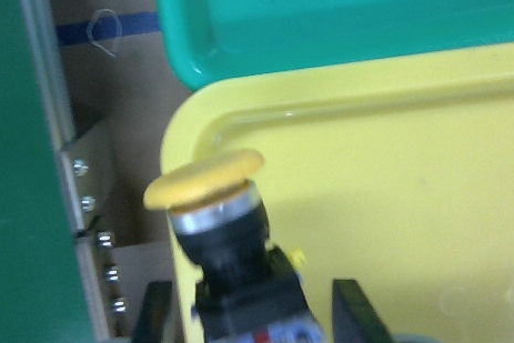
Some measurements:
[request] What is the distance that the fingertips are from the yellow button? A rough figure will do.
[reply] roughly 5 cm
